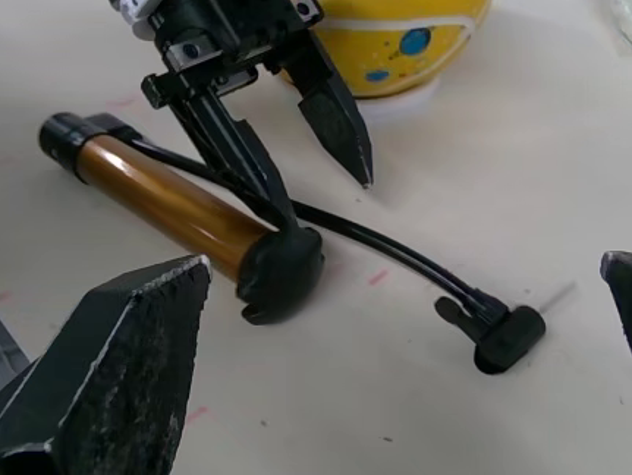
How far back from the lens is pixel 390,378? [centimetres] The camera is 22.5 cm from pixel 390,378.
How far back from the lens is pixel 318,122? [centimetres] The camera is 29.2 cm from pixel 318,122.
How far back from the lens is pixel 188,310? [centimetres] The camera is 9.5 cm from pixel 188,310.
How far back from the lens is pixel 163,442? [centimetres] The camera is 8.1 cm from pixel 163,442.
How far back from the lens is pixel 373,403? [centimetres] The camera is 21.7 cm from pixel 373,403.
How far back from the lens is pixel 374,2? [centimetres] The camera is 28.4 cm from pixel 374,2.
